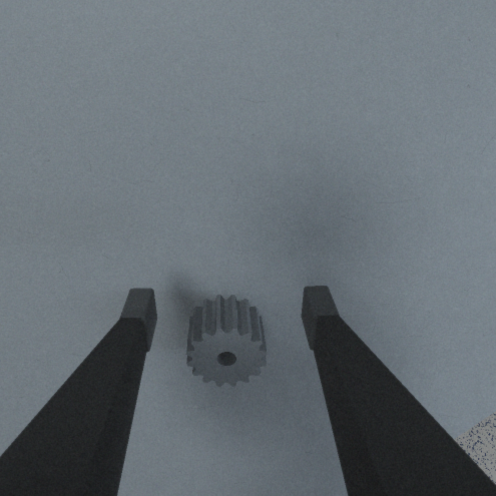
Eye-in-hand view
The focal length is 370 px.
the gear up/down offset (gripper frame) ... down: 2.8cm
forward gap from the fingertips along the approach axis to the gear ... 1.4cm
the spot at (x=210, y=460) z distance from camera ... 23.4cm
gripper tip distance to the spot at (x=51, y=157) ... 8.8cm
lateral correction for the spot at (x=178, y=197) ... left
sideways and up-down fingertip shift to the spot at (x=210, y=460) ... left: 0.9cm, down: 15.5cm
